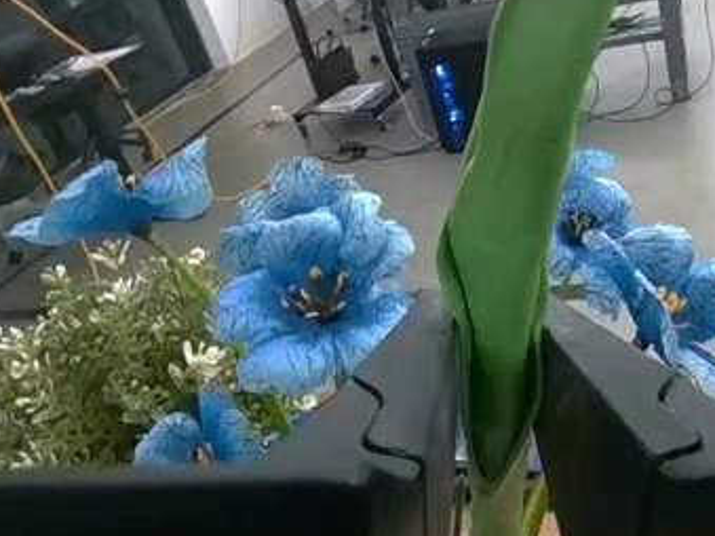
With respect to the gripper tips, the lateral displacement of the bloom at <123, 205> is 6.7 cm to the left.
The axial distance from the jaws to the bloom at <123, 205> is 1.9 cm.
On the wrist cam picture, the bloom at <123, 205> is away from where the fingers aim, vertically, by 1.1 cm up.
